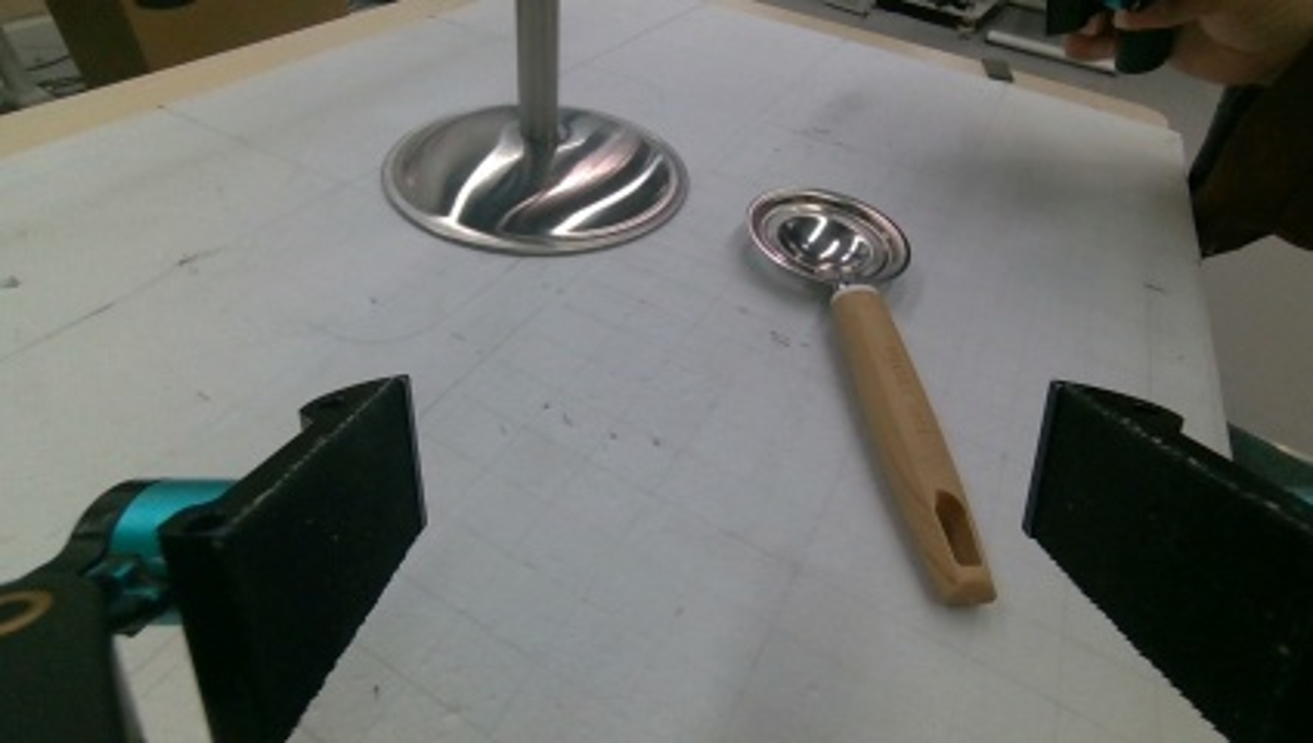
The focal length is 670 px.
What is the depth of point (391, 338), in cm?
24.2
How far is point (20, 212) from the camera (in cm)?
27.3
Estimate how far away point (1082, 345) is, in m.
0.283
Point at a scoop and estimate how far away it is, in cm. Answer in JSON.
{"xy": [822, 236], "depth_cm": 30.9}
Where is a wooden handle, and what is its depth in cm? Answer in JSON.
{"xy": [908, 441], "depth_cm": 21.0}
